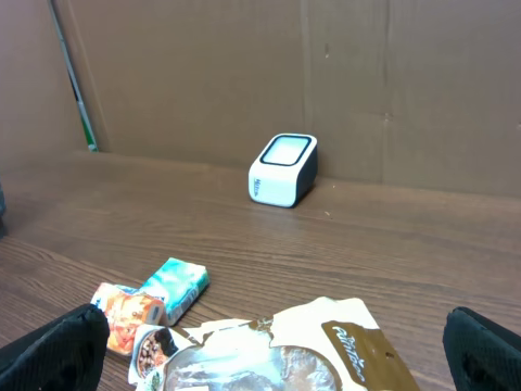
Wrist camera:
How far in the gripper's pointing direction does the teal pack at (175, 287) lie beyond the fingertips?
Around 22.3cm
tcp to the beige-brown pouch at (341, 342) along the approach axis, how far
Around 13.8cm
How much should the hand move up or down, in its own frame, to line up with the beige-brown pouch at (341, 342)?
15.7cm down
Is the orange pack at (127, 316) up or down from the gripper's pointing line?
Down
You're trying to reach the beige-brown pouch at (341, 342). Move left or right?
Right
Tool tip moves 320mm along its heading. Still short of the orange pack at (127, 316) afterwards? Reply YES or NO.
NO
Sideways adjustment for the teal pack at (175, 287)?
10.9cm left
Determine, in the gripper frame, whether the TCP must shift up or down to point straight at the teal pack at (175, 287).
Down
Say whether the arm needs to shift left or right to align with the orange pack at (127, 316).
Left
